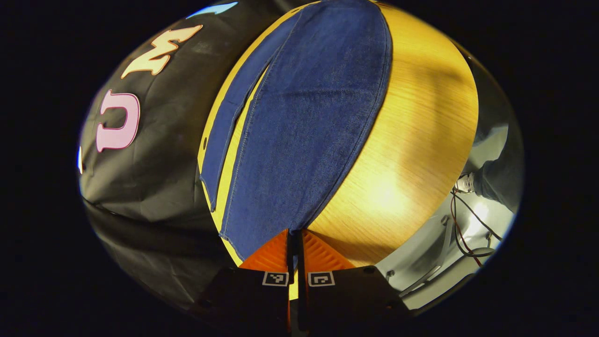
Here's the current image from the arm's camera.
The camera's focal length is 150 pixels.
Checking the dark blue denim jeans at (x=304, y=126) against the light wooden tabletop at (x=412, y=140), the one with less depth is the light wooden tabletop.
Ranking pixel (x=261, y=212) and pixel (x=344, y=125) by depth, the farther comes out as pixel (x=261, y=212).
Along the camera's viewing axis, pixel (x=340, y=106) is 0.120 m out.
